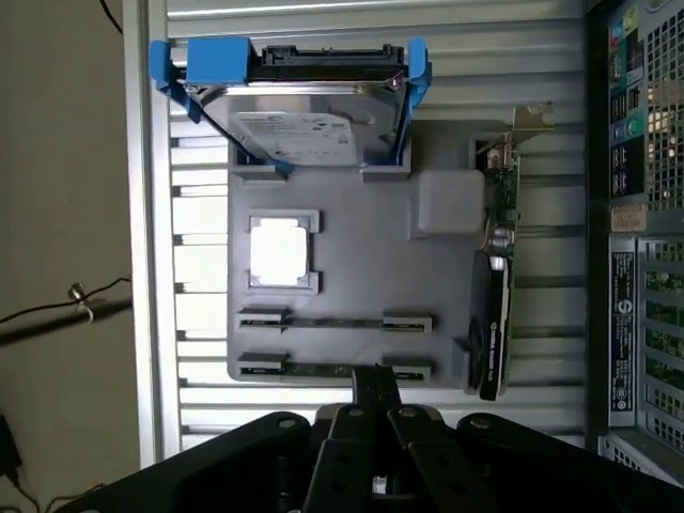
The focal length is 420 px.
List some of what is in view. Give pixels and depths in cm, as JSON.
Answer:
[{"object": "square processor", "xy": [283, 253], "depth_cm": 31.7}, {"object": "ram", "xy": [315, 370], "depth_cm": 31.9}, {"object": "hard drive", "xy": [311, 133], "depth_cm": 23.9}]

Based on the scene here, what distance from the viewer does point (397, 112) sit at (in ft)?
0.67

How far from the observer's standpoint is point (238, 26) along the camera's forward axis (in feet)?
1.11

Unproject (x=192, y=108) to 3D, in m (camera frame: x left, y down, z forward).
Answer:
(0.072, -0.074, 0.204)

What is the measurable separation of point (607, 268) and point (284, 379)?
25.3cm

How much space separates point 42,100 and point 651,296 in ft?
5.03

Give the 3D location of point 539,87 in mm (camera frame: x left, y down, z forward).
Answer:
(-152, -134, 321)

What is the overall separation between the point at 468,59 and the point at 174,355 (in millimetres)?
335

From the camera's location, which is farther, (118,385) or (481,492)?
(118,385)

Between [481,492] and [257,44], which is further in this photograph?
[257,44]

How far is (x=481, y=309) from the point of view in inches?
10.38

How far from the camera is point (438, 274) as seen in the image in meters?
0.32

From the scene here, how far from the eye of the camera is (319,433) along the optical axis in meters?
0.11

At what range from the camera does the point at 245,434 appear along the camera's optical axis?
0.319 feet

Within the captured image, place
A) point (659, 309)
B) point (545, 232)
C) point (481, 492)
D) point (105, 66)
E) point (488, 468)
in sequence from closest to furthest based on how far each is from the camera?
point (481, 492) → point (488, 468) → point (659, 309) → point (545, 232) → point (105, 66)

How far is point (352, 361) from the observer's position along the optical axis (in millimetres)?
329

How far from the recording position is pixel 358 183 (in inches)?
12.80

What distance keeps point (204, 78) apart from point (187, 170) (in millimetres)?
182
